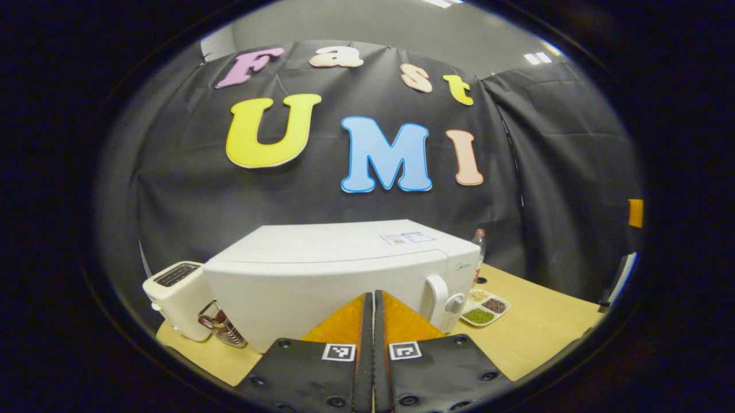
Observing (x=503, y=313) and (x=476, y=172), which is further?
(x=476, y=172)

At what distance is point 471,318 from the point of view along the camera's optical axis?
338 mm

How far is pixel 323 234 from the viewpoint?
355 mm

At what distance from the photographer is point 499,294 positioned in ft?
1.37

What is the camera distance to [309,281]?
0.611 feet

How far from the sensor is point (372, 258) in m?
0.23

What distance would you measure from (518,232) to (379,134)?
0.96m

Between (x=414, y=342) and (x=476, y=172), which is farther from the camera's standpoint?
(x=476, y=172)

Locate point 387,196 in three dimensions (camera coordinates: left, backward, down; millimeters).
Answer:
(-66, -630, -52)

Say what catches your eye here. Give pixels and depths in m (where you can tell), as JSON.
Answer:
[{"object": "handle", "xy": [437, 303], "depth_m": 0.208}, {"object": "microwave", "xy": [344, 275], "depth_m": 0.196}, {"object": "toaster", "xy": [175, 297]}]

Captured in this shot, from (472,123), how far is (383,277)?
3.355ft

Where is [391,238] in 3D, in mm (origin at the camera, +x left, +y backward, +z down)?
(-42, -323, 59)

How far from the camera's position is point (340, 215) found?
0.58 m

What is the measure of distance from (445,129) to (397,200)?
462 mm

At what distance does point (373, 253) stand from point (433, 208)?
1.655ft

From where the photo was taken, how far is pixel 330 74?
0.55 meters

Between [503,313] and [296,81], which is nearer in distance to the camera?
[503,313]

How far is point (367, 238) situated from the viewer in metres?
0.33
